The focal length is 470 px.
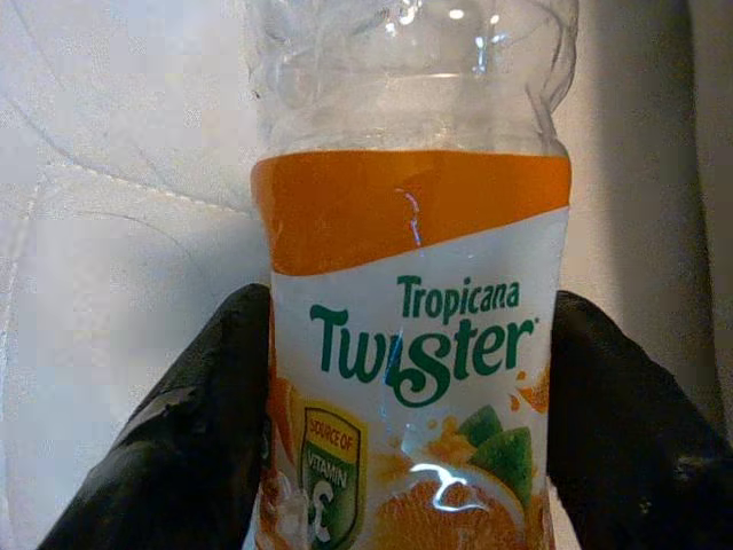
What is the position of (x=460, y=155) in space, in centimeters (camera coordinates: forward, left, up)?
(6.6, -1.4, 1.6)

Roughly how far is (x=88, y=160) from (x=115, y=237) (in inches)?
0.70

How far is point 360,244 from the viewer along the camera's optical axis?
0.218ft

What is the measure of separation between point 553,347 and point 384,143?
46 mm

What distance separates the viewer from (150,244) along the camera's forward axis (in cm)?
10.5

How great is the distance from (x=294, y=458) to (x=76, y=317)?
6.5cm

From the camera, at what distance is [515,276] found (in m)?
0.069

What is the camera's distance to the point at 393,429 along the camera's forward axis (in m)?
0.068

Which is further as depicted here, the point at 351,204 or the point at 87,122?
the point at 87,122

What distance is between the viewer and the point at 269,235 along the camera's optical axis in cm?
7.6

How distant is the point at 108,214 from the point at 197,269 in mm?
23

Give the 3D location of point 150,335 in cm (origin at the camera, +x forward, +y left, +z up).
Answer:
(10.4, 4.9, -1.5)

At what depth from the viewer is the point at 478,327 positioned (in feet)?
0.222

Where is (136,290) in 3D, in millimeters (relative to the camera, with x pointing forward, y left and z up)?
(104, 52, -5)

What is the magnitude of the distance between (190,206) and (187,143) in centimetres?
1.4

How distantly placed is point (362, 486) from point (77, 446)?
72 millimetres

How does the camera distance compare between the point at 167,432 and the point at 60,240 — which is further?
the point at 60,240

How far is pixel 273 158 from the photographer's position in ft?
0.246

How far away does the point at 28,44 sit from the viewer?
99 millimetres

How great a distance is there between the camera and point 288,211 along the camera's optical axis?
0.235 feet

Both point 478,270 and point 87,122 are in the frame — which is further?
point 87,122
